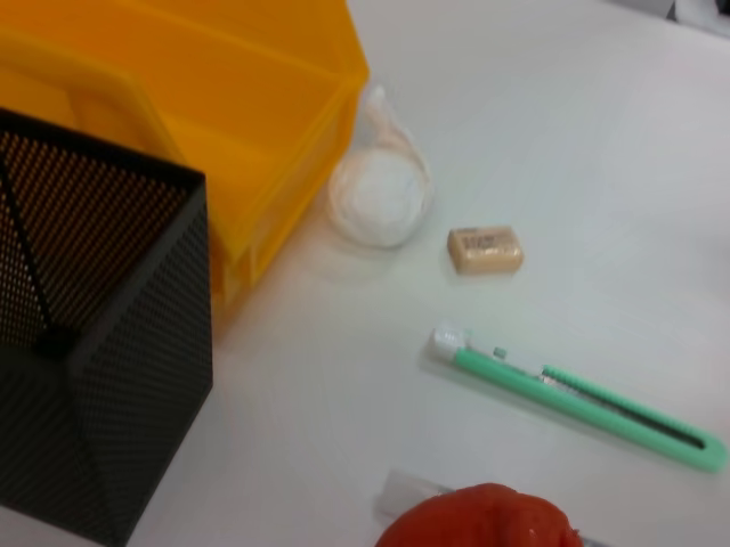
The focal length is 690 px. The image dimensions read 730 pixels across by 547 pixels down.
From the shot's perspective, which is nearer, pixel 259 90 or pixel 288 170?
pixel 288 170

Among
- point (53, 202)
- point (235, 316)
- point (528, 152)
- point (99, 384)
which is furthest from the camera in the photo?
point (528, 152)

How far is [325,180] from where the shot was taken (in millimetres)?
363

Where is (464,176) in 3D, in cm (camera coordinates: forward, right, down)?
(40.2, 6.2, -5.8)

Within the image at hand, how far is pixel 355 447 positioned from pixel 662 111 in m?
0.338

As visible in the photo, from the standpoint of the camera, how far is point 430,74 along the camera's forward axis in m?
0.467

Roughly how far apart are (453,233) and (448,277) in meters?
0.024

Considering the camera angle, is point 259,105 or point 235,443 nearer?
point 235,443

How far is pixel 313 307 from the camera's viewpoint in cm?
32.3

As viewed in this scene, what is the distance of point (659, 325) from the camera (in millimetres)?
346

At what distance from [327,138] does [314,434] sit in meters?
0.138

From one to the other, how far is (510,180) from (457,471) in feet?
0.624

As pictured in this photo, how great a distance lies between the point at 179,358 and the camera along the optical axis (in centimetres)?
22.6

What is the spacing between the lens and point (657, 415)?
11.91 inches

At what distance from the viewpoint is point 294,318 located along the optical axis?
318 millimetres

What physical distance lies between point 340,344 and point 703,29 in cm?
45.4

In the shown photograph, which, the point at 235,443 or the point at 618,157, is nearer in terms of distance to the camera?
the point at 235,443

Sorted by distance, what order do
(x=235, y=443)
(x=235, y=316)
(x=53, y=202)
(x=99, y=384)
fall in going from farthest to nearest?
(x=235, y=316)
(x=235, y=443)
(x=53, y=202)
(x=99, y=384)

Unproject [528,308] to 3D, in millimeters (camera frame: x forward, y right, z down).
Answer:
(342, 84, 16)

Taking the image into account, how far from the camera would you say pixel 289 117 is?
35.3cm

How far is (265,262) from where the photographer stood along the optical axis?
0.954 feet

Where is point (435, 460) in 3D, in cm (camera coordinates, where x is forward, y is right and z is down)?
(28.0, 3.1, 7.4)

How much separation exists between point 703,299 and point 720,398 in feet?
0.202
